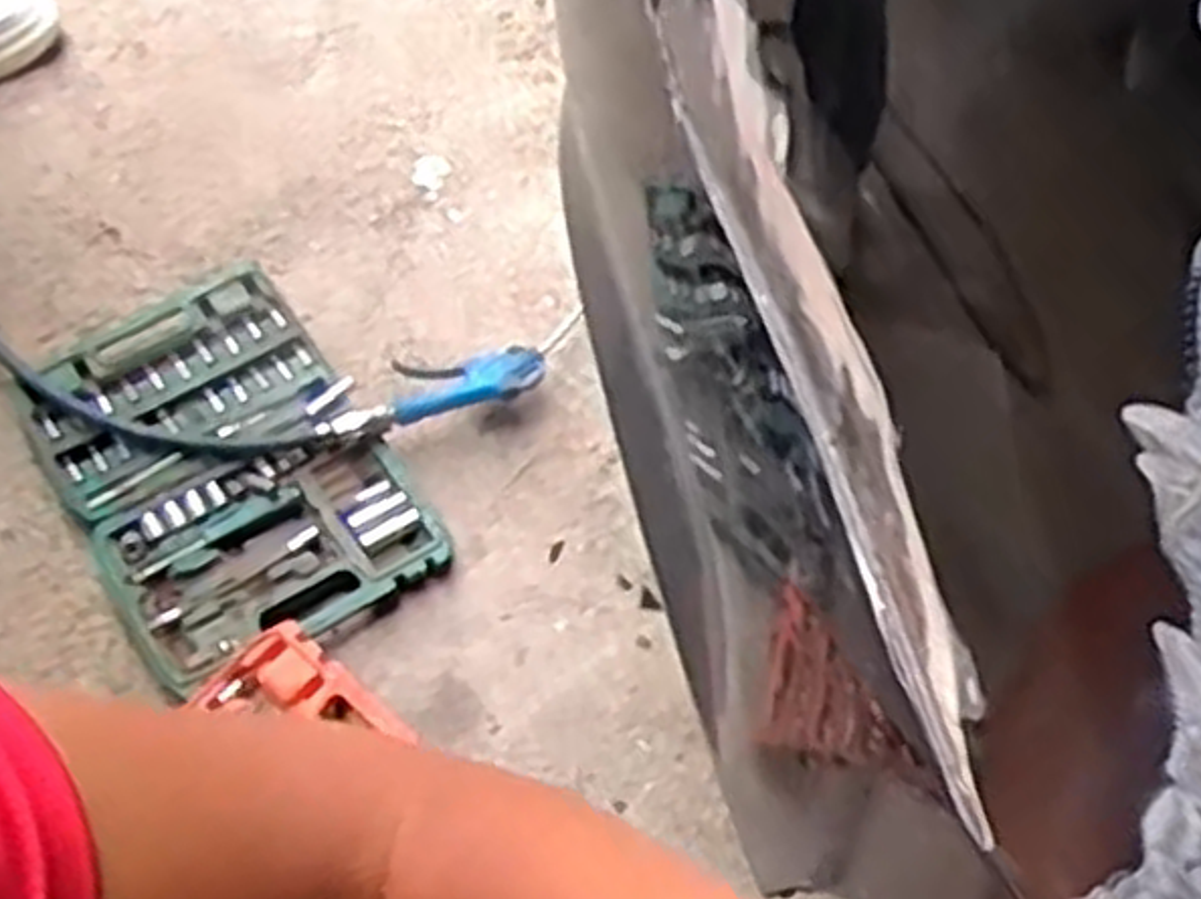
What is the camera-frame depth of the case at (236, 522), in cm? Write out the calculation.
Edges: (153, 304), (322, 635)
True size across the view ≈ 32.0 cm
Apparent size = √((322 − 153)² + (635 − 304)²) = 372 px
Focal length ≈ 1360 px
Depth = focal length × true size ÷ apparent size = 1360 × 32.0 ÷ 372 = 117.0 cm
